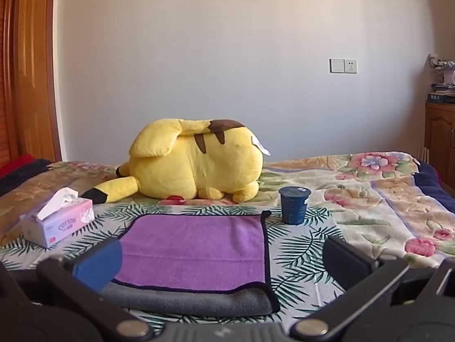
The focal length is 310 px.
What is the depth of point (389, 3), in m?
1.478
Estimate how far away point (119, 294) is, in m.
0.369
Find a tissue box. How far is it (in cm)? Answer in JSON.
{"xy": [45, 232], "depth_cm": 49.8}
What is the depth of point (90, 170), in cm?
106.4
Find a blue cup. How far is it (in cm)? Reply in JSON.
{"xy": [294, 197], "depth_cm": 59.2}
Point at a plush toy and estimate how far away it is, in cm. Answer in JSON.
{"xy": [177, 158], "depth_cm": 81.2}
